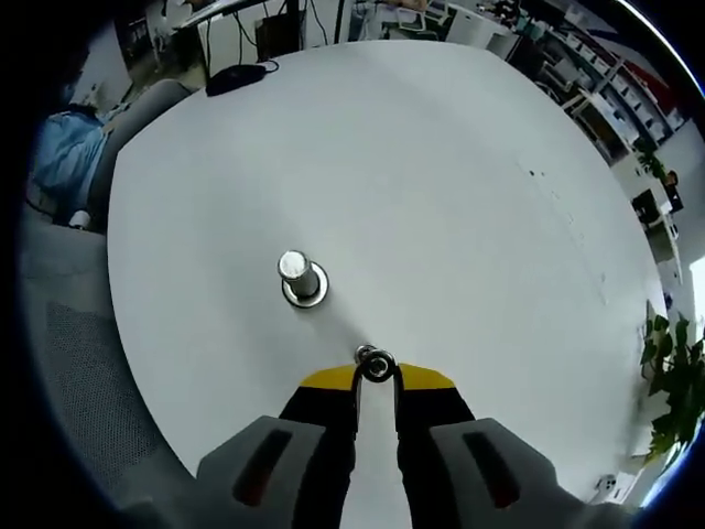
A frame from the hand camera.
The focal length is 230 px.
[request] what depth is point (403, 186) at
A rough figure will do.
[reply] Approximately 0.23 m.
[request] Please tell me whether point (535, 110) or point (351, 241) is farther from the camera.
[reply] Point (535, 110).
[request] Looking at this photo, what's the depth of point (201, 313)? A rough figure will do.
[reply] Approximately 0.16 m.
